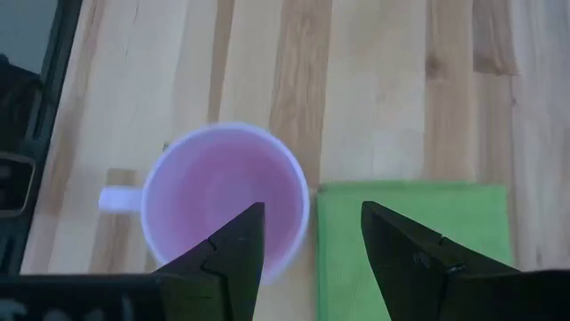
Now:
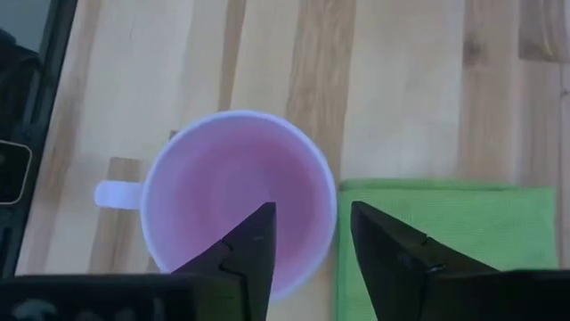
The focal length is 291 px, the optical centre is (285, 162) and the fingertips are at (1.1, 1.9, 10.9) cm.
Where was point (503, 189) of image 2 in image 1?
[466, 186]
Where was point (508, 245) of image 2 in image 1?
[469, 237]
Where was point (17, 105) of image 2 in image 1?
[20, 123]
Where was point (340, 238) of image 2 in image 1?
[319, 235]
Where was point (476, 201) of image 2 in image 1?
[442, 198]
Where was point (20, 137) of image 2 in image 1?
[23, 153]
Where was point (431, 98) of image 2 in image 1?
[399, 109]
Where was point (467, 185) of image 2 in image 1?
[433, 184]
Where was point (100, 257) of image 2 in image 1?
[100, 258]
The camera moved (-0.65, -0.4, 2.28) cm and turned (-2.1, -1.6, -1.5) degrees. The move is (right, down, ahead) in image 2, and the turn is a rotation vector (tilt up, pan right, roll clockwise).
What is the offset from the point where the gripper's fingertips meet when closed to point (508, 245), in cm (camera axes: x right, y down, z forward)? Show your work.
Same point in image 1: (469, 237)
Lens distortion: small
Corrected for the turn = (469, 237) rotated by (2.1, 1.6, 1.5) degrees = (477, 232)
Shift in x = 477 - 508 = -31 px
Pixels from centre = 477 - 285 = 192 px
Depth = (focal length * move right - pixels from centre * move ahead) / shift = (291 * (-0.65) - 192 * 2.28) / (-31) = (-189.15 - 437.76) / (-31) = -626.91 / (-31) = 20.2 cm
Right of the camera ≈ 15.6 cm
Down from the camera ≈ 5.9 cm
Offset = (right, down, depth) - fingertips = (15.6, 5.9, 20.2) - (1.1, 1.9, 10.9) = (14.5, 4.0, 9.3) cm
Between the fingers? no
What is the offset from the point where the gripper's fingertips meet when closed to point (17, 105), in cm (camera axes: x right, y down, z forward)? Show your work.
Same point in image 1: (20, 123)
Lens distortion: small
Corrected for the turn = (20, 123) rotated by (2.1, 1.6, 1.5) degrees = (34, 106)
Shift in x = 34 - 17 = 17 px
Pixels from centre = 34 - 285 = -251 px
Depth = (focal length * move right - pixels from centre * move ahead) / shift = (291 * (-0.65) - (-251) * 2.28) / 17 = (-189.15 - (-572.28)) / 17 = 383.13 / 17 = 22.5 cm
Right of the camera ≈ -21.0 cm
Down from the camera ≈ -4.4 cm
Offset = (right, down, depth) - fingertips = (-21.0, -4.4, 22.5) - (1.1, 1.9, 10.9) = (-22.1, -6.3, 11.6) cm
Between the fingers? no
